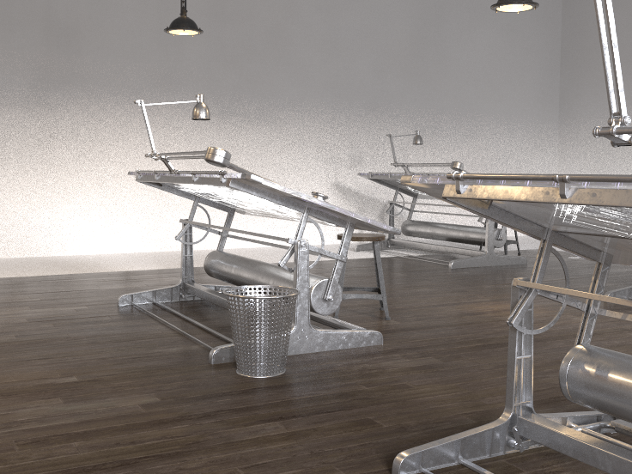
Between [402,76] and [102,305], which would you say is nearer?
[102,305]

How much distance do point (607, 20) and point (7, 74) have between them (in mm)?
7344

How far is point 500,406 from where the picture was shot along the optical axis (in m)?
3.05

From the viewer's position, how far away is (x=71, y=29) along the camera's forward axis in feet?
26.2

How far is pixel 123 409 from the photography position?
2.93 m

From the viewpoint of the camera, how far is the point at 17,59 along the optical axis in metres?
7.76

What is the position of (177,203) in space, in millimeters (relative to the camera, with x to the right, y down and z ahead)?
(-1599, -381, 8721)

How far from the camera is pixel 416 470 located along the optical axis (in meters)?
2.36

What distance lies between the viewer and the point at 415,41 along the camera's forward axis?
1015 centimetres

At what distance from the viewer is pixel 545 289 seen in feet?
7.63

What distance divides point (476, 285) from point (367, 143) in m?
4.00

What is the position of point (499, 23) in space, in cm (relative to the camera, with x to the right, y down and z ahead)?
(260, -304, 1082)

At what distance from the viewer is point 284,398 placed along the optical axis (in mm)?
3089

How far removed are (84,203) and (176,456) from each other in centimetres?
620

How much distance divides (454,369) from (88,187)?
18.7 ft

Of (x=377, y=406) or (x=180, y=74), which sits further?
(x=180, y=74)

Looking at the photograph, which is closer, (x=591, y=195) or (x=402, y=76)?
(x=591, y=195)

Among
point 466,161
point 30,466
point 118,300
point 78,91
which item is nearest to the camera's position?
point 30,466

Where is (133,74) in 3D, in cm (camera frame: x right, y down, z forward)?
(-202, -181, 835)

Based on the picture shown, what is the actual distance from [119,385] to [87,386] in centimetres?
14

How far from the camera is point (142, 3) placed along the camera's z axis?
834 centimetres

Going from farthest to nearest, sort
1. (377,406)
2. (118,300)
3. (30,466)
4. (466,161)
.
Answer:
1. (466,161)
2. (118,300)
3. (377,406)
4. (30,466)

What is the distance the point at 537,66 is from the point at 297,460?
9932mm
